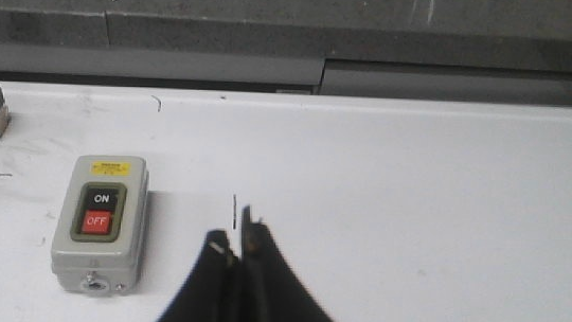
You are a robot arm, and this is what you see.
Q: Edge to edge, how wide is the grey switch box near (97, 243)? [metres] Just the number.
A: 0.059
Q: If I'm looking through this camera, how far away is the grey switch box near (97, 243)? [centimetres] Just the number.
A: 36.0
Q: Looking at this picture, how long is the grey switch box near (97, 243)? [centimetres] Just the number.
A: 10.5
